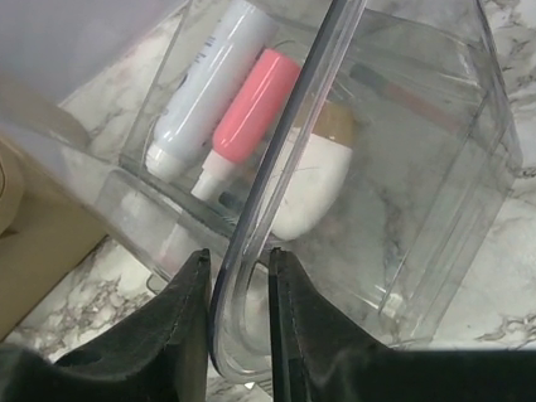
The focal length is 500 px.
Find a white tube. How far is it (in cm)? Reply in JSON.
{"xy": [198, 105], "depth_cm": 37.7}
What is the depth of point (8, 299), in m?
0.595
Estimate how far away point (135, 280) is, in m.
0.577
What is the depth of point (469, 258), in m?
0.398
